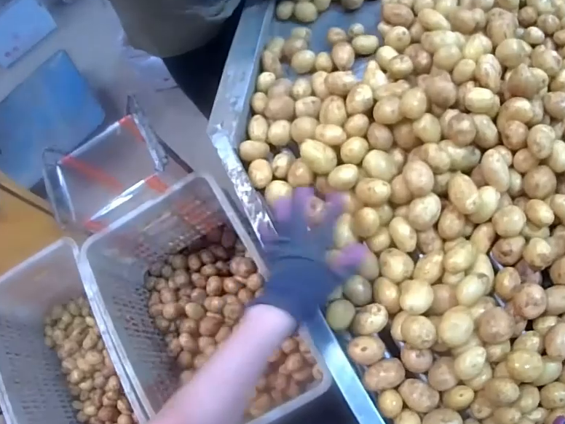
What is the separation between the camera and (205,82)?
1.021 metres

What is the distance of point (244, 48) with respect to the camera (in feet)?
2.408

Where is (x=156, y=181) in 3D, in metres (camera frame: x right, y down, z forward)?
(-0.252, -0.056, 0.872)

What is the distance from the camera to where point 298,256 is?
1.650 feet

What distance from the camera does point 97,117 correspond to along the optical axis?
1452 mm

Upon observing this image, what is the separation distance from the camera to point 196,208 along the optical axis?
104.9 centimetres

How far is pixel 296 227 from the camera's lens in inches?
20.85

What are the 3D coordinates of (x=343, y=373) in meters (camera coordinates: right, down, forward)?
(0.070, 0.192, 0.503)

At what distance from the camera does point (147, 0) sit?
0.684 metres

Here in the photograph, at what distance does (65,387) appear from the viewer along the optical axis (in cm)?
105.4

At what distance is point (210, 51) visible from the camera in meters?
0.951

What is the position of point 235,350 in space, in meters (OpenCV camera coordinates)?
(-0.045, 0.138, 0.427)

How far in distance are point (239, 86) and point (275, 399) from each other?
691 millimetres

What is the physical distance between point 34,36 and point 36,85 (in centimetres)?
59.4
